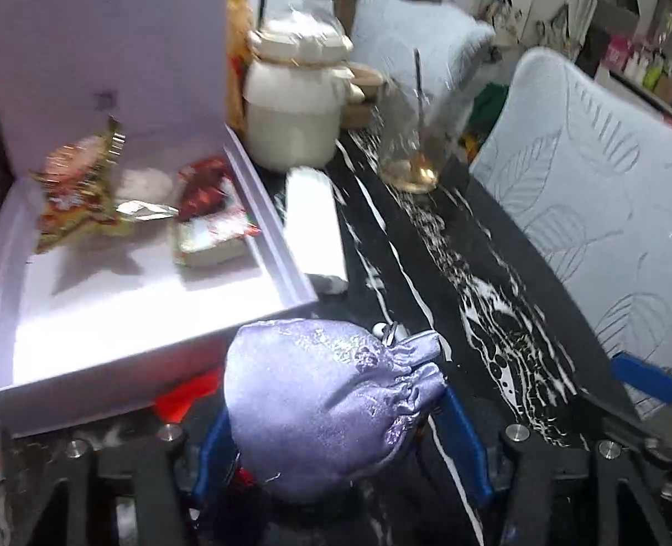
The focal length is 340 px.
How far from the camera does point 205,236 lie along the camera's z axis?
0.735 feet

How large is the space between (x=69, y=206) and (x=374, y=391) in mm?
220

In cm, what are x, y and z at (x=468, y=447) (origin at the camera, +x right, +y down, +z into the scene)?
(3.4, 4.5, 7.5)

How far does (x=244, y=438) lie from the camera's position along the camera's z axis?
0.085 meters

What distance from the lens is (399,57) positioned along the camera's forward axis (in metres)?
0.584

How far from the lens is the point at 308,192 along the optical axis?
28.8 centimetres

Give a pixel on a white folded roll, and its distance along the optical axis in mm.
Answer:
(314, 223), 263 mm

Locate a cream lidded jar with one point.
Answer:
(295, 107)

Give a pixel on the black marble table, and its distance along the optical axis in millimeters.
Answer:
(452, 290), 269 millimeters

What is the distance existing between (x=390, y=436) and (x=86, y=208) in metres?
0.223

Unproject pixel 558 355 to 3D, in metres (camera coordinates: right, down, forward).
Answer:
(0.190, 0.070, 0.239)

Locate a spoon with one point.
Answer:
(418, 94)

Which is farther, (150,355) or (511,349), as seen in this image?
(511,349)

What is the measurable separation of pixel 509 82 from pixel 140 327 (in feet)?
7.821

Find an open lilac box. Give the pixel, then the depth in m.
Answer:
[131,312], 0.206 m

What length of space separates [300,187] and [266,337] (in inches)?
8.59

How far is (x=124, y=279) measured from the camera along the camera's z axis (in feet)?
0.729

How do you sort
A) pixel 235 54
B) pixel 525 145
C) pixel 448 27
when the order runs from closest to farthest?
pixel 235 54
pixel 525 145
pixel 448 27

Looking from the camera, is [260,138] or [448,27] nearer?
[260,138]

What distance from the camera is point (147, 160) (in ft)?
0.898

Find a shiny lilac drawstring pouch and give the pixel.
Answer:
[325,400]

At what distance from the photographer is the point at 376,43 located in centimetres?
63.4

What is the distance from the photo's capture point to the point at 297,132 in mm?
292
